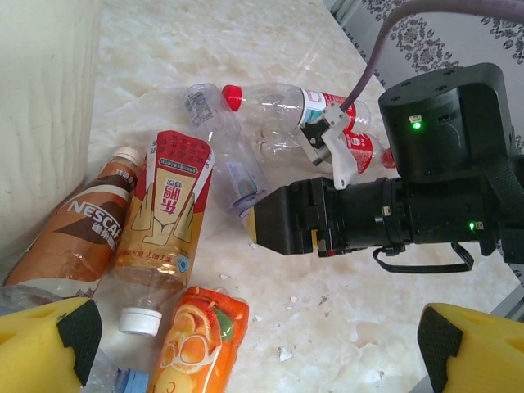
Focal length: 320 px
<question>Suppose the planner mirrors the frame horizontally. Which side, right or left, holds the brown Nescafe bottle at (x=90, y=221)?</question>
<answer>Right.</answer>
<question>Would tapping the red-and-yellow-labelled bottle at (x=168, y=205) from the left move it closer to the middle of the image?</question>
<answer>Yes.</answer>
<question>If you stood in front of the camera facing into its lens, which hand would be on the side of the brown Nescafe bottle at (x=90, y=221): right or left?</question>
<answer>Right.</answer>
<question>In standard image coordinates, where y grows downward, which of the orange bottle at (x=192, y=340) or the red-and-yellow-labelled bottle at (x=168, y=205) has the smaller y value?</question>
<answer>The red-and-yellow-labelled bottle.</answer>
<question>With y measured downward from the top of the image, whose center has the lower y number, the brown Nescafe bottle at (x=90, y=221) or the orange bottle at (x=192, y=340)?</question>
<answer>The brown Nescafe bottle.</answer>
